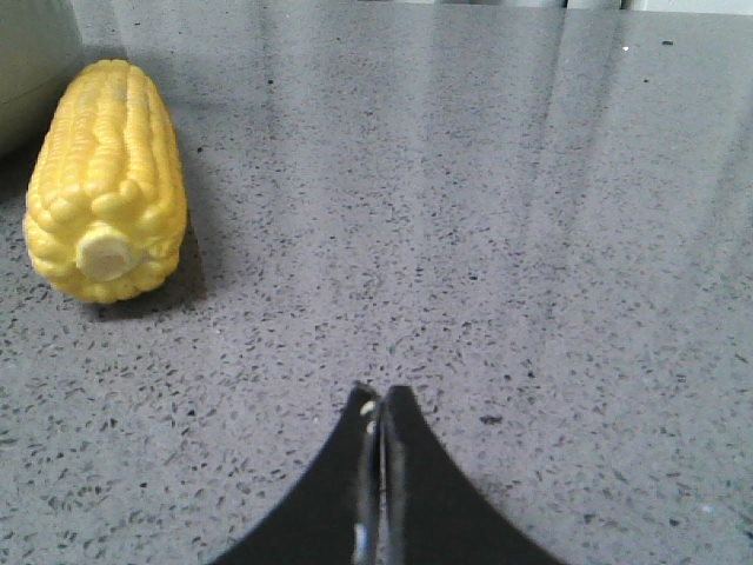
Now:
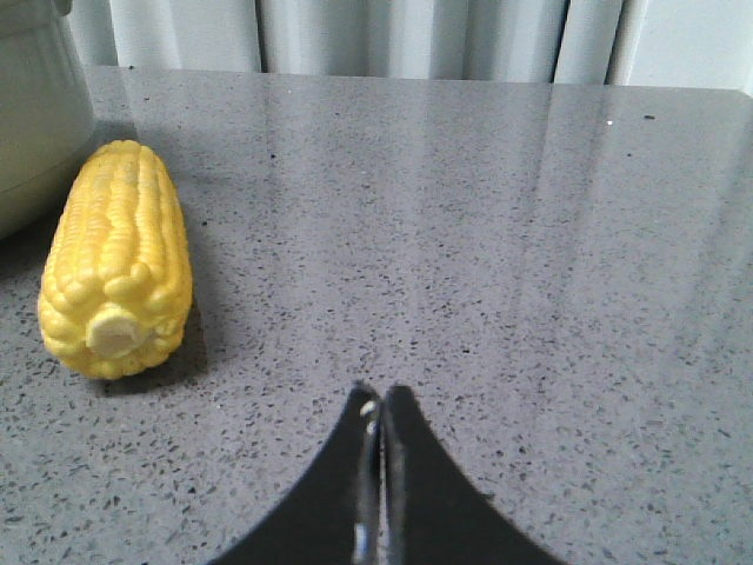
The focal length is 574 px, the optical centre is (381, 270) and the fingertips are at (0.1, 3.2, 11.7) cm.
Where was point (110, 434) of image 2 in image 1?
[105, 358]
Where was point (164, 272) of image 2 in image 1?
[155, 191]
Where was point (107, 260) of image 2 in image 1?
[94, 176]
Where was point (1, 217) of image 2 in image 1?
out of view
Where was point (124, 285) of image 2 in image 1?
[112, 202]
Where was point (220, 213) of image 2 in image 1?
[216, 139]
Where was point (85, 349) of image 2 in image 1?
[75, 270]
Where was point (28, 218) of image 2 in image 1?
[13, 142]
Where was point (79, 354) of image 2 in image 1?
[70, 276]
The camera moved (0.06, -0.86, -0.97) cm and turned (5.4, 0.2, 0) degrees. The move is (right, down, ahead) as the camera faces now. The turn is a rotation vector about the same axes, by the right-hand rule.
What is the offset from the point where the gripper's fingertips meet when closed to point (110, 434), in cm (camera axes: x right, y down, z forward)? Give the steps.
In image 1: (105, 358)
Lens distortion: small
With the camera's turn undone = (105, 358) rotated by (-5.4, -0.2, 0) degrees = (97, 415)
Parallax in y = 415 - 434 = -19 px
Pixels from centre = 415 - 270 = 145 px
Depth = (focal length · move down - pixels from centre · move ahead) / parallax = (574 · (-0.86) - 145 · (-0.97)) / (-19) = (-493.64 - (-140.65)) / (-19) = -352.99 / (-19) = 18.6 cm
Right of the camera = (x - centre x) · depth / focal length = (110 - 381) · 18.6 / 574 = -8.8 cm
Down from the camera = (y - centre y) · depth / focal length = (434 - 270) · 18.6 / 574 = 5.3 cm
Offset = (right, down, depth) - fingertips = (-8.8, 5.3, 18.6) - (0.1, 3.2, 11.7) = (-8.9, 2.1, 6.9) cm
Between the fingers? no
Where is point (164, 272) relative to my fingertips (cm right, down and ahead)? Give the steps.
In image 1: (155, 191)
Lens distortion: small
With the camera's turn undone = (155, 191) rotated by (-5.4, -0.2, 0) degrees = (155, 246)
Parallax in y = 246 - 272 = -26 px
Pixels from centre = 246 - 270 = -24 px
Depth = (focal length · move down - pixels from centre · move ahead) / parallax = (574 · (-0.86) - (-24) · (-0.97)) / (-26) = (-493.64 - 23.28) / (-26) = -516.92 / (-26) = 19.9 cm
Right of the camera = (x - centre x) · depth / focal length = (164 - 381) · 19.9 / 574 = -7.5 cm
Down from the camera = (y - centre y) · depth / focal length = (272 - 270) · 19.9 / 574 = 0.1 cm
Offset = (right, down, depth) - fingertips = (-7.5, 0.1, 19.9) - (0.1, 3.2, 11.7) = (-7.6, -3.1, 8.2) cm
Between the fingers? no
